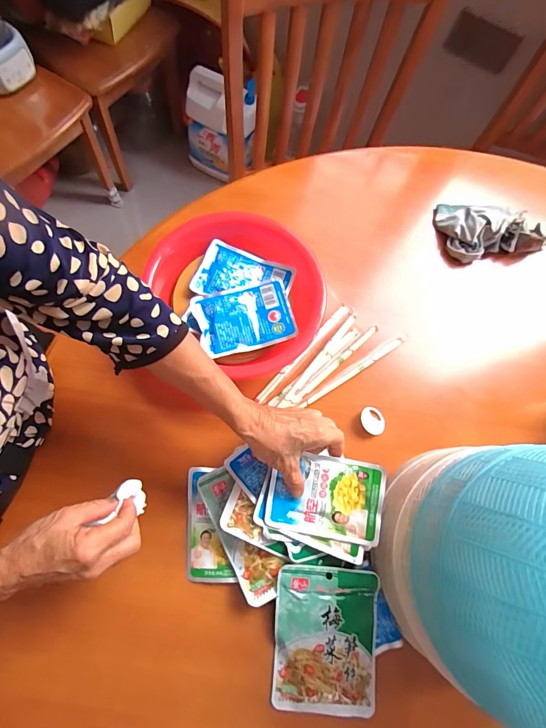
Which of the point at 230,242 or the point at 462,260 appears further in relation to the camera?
the point at 462,260

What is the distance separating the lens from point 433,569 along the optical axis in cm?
33.7

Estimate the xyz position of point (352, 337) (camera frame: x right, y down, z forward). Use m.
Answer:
(0.105, -0.037, 0.533)

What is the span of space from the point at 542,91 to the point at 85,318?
4.189 ft

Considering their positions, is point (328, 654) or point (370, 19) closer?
point (328, 654)

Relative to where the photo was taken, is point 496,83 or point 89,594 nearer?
point 89,594

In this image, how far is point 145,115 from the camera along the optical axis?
1327 millimetres

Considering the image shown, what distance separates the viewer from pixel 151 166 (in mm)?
1460

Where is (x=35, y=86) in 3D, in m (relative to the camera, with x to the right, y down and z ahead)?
(-0.723, -0.835, 0.996)

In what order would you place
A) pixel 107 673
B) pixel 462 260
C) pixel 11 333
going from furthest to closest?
pixel 462 260, pixel 107 673, pixel 11 333

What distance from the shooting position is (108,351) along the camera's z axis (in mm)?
335

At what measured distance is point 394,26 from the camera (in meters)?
0.77

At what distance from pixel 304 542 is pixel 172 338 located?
0.27 meters

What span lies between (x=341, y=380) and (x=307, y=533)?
20.2cm

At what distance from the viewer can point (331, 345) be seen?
0.52 metres

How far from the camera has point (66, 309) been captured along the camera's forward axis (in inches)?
11.11

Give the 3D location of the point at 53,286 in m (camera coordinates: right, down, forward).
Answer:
(-0.170, -0.059, 0.254)

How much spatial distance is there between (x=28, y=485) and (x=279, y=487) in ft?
1.02

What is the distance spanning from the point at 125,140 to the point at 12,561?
62.57 inches

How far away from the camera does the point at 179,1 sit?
1.14 metres

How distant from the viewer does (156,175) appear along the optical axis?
1.49 metres

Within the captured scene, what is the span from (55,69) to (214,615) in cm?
154.1

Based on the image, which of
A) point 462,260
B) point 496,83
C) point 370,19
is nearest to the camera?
point 462,260
